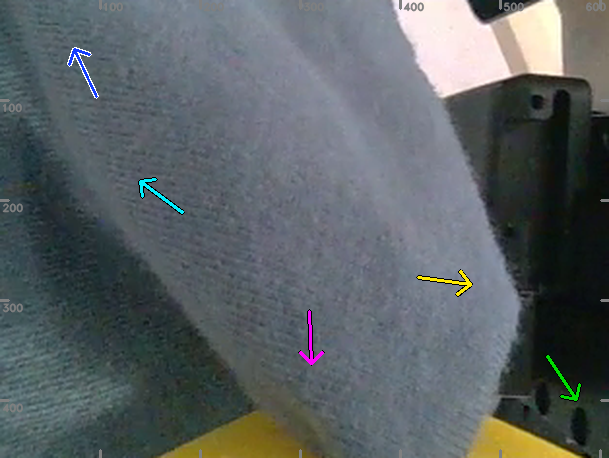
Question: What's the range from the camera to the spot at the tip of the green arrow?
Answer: 135 millimeters

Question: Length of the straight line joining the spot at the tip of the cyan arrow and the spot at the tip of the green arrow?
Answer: 96 millimeters

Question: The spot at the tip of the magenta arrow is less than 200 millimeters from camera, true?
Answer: yep

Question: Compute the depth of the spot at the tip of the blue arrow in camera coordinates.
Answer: 71 millimeters

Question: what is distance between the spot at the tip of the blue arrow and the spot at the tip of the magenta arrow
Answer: 36 millimeters

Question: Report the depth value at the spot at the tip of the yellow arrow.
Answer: 74 millimeters

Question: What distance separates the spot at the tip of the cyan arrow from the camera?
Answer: 72 millimeters

